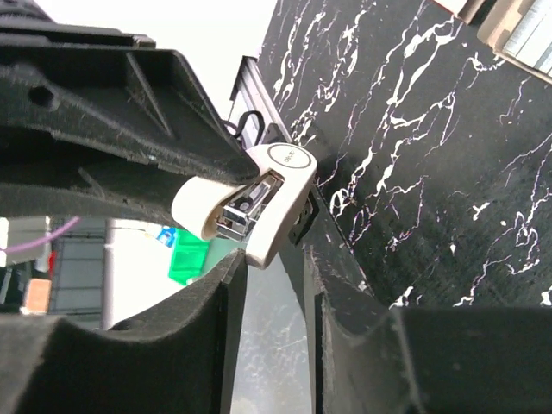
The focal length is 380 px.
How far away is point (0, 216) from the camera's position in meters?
0.161

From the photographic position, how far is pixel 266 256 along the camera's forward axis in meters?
0.135

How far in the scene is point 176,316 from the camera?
7.9 centimetres

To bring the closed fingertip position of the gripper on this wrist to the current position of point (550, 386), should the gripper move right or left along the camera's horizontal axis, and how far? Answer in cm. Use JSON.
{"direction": "right", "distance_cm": 2.3}

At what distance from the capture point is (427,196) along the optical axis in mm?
294

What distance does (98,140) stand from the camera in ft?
0.464

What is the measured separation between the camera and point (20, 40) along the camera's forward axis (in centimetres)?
14.3

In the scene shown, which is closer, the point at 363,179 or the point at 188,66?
the point at 188,66

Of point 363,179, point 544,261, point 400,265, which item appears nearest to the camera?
point 544,261

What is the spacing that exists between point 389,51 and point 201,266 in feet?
2.250

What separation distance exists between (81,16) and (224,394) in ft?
2.207

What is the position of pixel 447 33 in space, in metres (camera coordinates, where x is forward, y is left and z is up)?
(0.288, -0.135, 0.137)

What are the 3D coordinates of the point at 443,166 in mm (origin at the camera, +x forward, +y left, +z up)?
(282, -130, 32)

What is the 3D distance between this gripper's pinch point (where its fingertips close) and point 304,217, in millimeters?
320

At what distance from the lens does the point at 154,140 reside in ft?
0.466

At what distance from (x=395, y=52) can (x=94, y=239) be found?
272.4 cm

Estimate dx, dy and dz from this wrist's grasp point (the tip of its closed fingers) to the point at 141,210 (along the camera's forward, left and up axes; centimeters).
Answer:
(1.1, 5.6, 1.8)

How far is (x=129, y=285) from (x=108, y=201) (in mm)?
2428

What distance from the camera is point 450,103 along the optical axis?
28.0 cm

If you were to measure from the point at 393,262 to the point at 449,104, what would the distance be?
13.8cm

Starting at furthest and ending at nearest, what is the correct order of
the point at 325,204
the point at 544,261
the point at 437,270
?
the point at 325,204 → the point at 437,270 → the point at 544,261

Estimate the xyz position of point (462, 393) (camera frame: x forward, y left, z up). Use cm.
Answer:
(2.9, -1.5, -1.5)

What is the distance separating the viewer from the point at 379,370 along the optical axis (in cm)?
4.1

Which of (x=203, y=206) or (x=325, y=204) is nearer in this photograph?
(x=203, y=206)

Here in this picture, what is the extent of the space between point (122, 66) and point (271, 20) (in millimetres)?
524

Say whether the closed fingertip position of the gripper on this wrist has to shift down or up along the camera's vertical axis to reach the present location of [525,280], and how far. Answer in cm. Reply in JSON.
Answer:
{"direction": "down", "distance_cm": 2.6}

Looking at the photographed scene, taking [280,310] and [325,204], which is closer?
[325,204]
